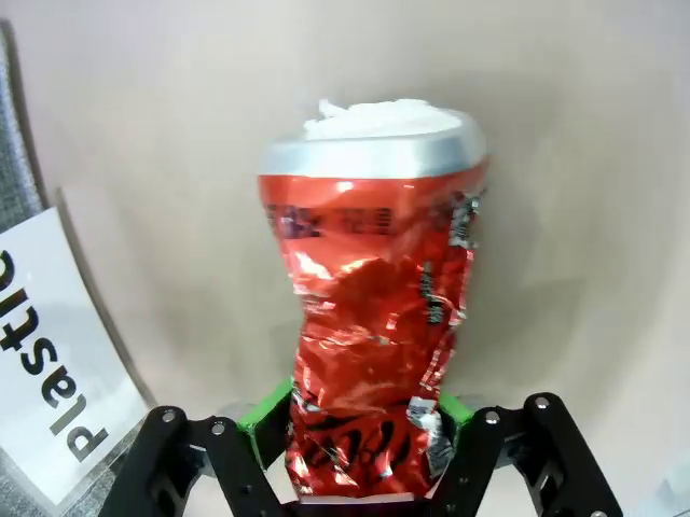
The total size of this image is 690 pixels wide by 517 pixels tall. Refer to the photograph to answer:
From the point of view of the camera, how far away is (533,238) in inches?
4.61

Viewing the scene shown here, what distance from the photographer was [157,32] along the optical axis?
0.328ft

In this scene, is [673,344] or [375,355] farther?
[673,344]

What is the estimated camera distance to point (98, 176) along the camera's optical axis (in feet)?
0.41

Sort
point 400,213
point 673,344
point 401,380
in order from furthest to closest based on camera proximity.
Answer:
point 673,344, point 401,380, point 400,213

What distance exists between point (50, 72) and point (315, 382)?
150 mm

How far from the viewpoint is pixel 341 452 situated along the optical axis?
0.328ft

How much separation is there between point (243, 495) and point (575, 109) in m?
0.14

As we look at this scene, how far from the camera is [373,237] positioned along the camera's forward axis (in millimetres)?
78

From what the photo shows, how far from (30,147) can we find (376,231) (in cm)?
15.2

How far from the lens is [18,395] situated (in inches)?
4.20

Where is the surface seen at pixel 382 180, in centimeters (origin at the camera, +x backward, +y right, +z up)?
(-7.3, 0.7, 1.6)

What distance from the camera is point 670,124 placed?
0.09 m

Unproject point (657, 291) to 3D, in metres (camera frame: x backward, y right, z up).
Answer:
(-0.118, 0.121, -0.010)

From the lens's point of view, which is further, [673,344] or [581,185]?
[673,344]

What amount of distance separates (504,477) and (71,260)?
0.757ft

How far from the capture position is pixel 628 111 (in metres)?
0.09

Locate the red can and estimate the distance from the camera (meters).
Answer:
(371, 312), 0.088 meters
